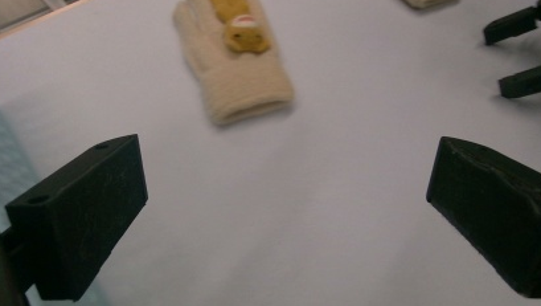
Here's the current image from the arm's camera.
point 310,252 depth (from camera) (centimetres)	19
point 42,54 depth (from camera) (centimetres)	28
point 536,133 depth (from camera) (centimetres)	25
